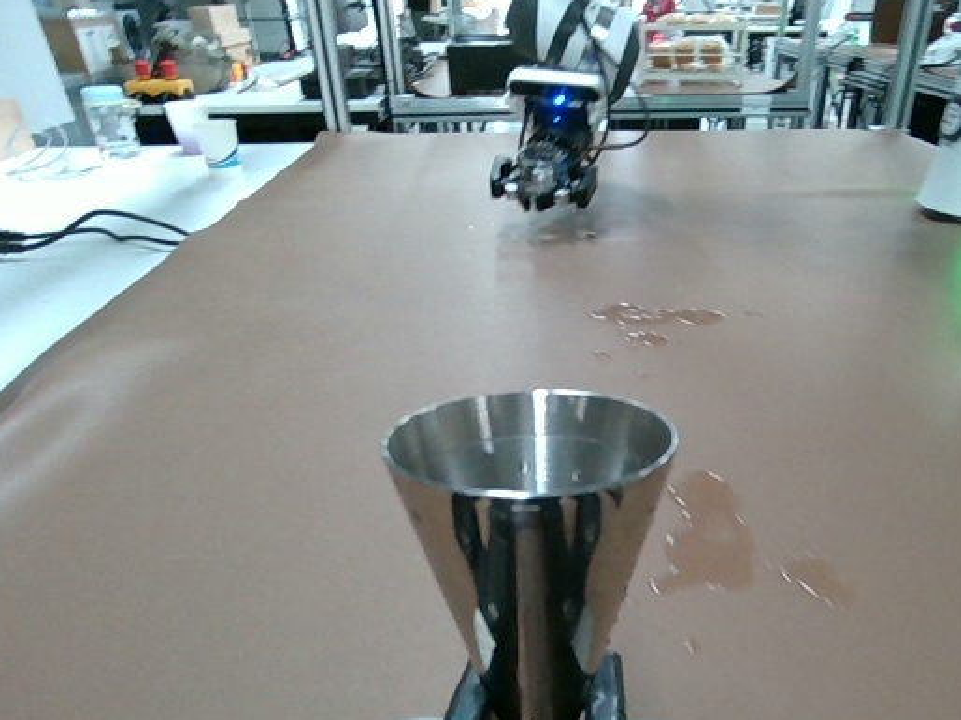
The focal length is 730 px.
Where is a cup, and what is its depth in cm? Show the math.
Position in the image: (215, 133)
Edges: (214, 118), (220, 170)
Apparent size = √((220 - 214)² + (170 - 118)²) = 52 px
Actual size ≈ 8.5 cm
Distance from the camera = focal length · actual size / apparent size = 730 · 8.5 / 52 = 119.3 cm
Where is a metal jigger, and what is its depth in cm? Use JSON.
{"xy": [518, 586], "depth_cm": 11.0}
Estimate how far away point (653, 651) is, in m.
0.34
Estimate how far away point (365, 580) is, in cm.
37.7
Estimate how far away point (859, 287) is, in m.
0.74
